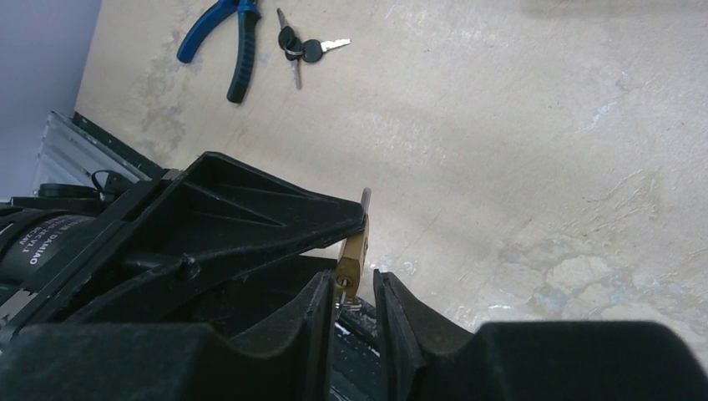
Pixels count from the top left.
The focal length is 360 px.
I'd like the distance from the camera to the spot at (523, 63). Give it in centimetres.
Around 29.4 cm.
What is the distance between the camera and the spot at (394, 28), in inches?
Around 13.5 in.
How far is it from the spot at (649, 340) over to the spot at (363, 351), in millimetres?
Around 344 mm.
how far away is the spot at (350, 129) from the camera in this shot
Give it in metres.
Around 0.362 m.
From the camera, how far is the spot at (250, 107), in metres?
Around 0.415 m.
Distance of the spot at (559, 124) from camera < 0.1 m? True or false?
False.
